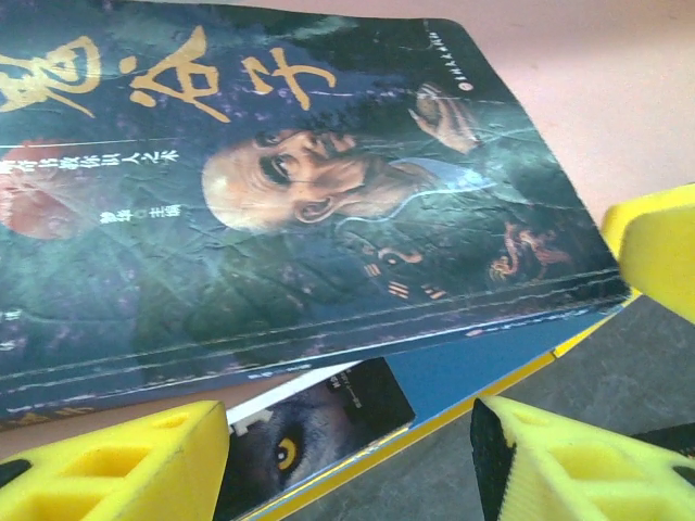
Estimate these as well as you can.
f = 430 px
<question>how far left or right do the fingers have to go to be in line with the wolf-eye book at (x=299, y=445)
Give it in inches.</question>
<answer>Left 1.4 in</answer>
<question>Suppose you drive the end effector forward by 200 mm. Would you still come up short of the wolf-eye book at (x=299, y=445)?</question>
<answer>No</answer>
